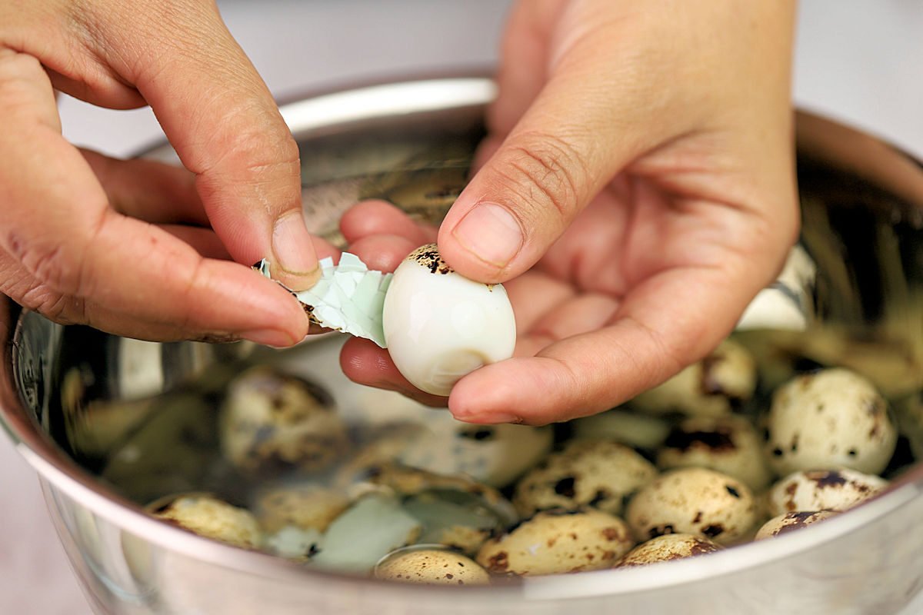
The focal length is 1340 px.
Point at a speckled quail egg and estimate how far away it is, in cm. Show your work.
Position in the image: (558, 543)
Endpoints: (476, 558), (629, 534)
Size in the image = √((629 − 476)² + (558 − 534)²) = 155 px
True size ≈ 3.2 cm
Distance from the camera = focal length × true size / size in the image = 1340 × 3.2 / 155 = 27.7 cm
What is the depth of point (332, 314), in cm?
26.6
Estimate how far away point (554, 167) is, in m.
0.269
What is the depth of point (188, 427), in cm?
34.0
